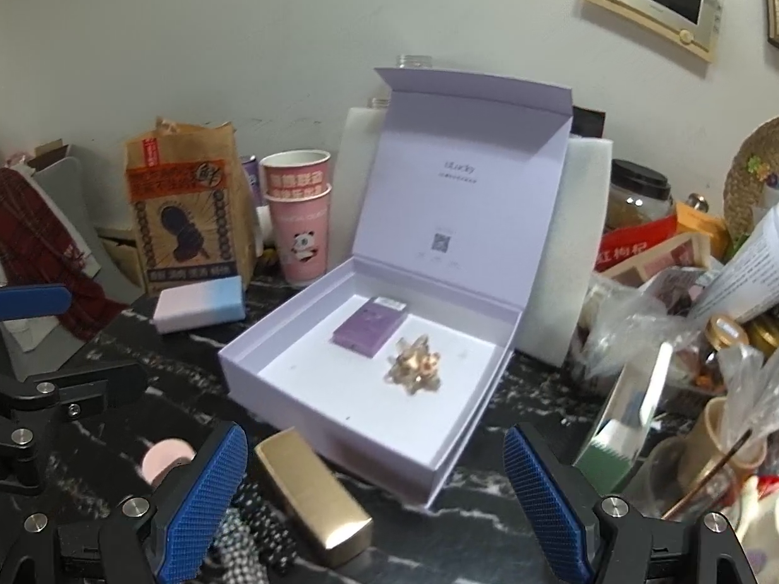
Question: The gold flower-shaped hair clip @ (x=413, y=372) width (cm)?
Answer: 4.9 centimetres

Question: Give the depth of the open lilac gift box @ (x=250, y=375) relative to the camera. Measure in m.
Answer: 0.326 metres

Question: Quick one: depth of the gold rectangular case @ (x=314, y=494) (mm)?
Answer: 247 millimetres

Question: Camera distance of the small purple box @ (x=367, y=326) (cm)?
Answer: 44.3 centimetres

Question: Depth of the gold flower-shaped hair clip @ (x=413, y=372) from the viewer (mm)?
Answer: 382 millimetres

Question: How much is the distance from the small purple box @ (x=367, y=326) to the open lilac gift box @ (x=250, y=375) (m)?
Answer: 0.159 metres

